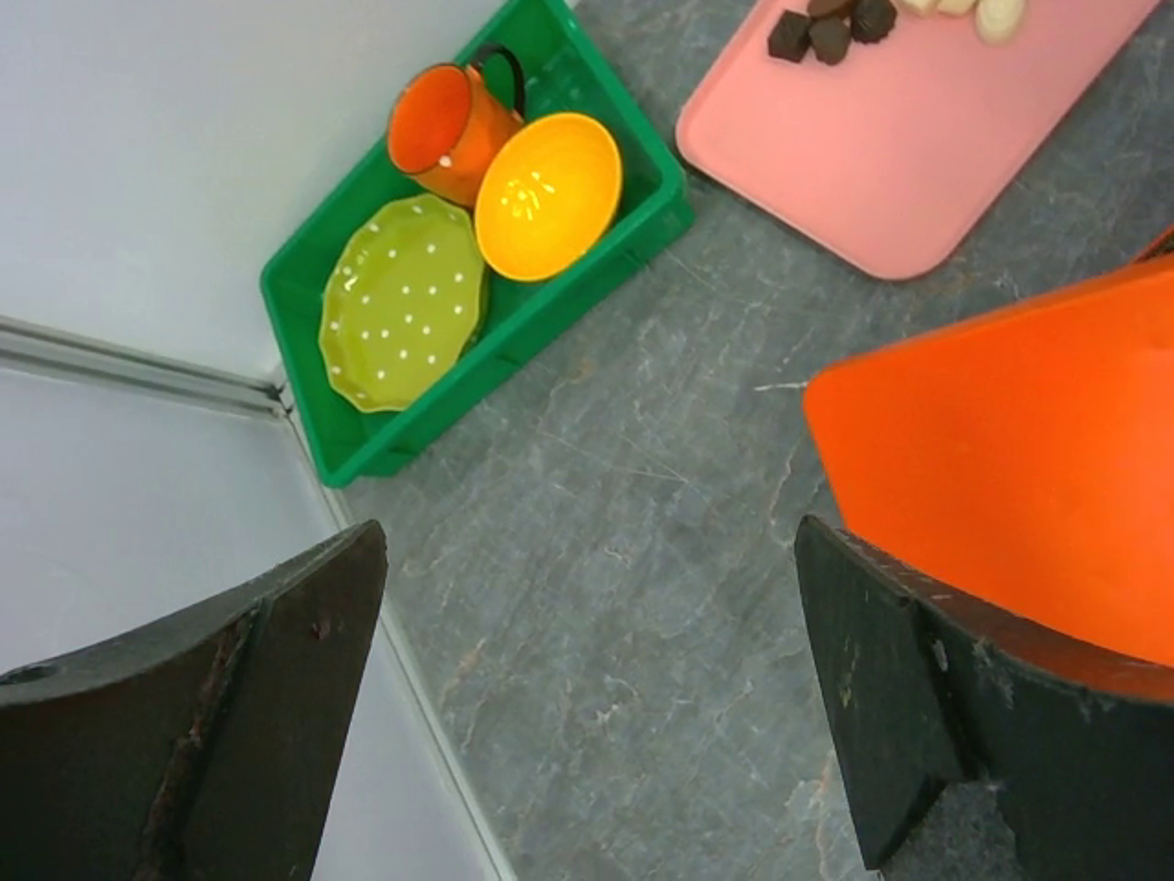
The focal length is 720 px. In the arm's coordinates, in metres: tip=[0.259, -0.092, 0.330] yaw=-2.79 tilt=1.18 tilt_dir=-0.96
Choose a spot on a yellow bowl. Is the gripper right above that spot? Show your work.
Yellow bowl: pixel (547, 200)
Going straight down, the gripper lands at: (884, 580)
Offset right in the picture ≈ -0.201 m
Offset up in the picture ≈ 0.279 m
Picture right, in the arm's axes = (cos(yaw), sin(yaw)) = (cos(-2.79), sin(-2.79)) = (-0.939, -0.344)
Picture up, in the arm's axes = (-sin(yaw), cos(yaw)) = (0.344, -0.939)
Move = offset right × picture right + offset up × picture up = -0.201 × (-0.939, -0.344) + 0.279 × (0.344, -0.939) = (0.285, -0.193) m
Target = tip + move = (0.259, -0.092) + (0.285, -0.193) = (0.544, -0.285) m
Distance to move = √(0.285² + (-0.193)²) = 0.344 m
Lined up (within 0.02 m)? 0.344 ≥ 0.02, so no
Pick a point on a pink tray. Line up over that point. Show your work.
Pink tray: pixel (883, 155)
Going straight down, the gripper lands at: (884, 580)
Offset right in the picture ≈ 0.026 m
Offset up in the picture ≈ 0.260 m
Picture right, in the arm's axes = (cos(yaw), sin(yaw)) = (cos(-2.79), sin(-2.79)) = (-0.939, -0.344)
Picture up, in the arm's axes = (-sin(yaw), cos(yaw)) = (0.344, -0.939)
Move = offset right × picture right + offset up × picture up = 0.026 × (-0.939, -0.344) + 0.260 × (0.344, -0.939) = (0.065, -0.253) m
Target = tip + move = (0.259, -0.092) + (0.065, -0.253) = (0.324, -0.345) m
Distance to move = √(0.065² + (-0.253)²) = 0.261 m
Lined up to begin with (within 0.02 m)? 0.261 ≥ 0.02, so no
